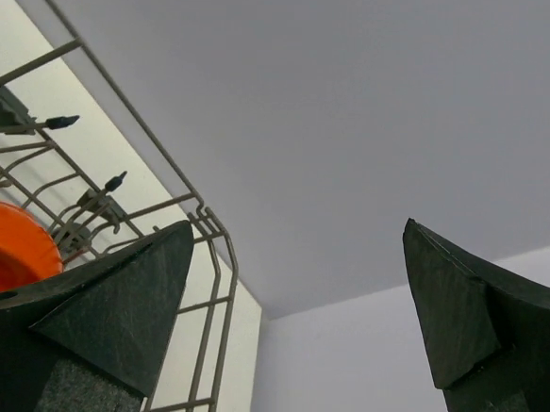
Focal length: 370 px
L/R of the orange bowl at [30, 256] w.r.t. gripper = left
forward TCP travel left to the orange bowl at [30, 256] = 2.1 cm
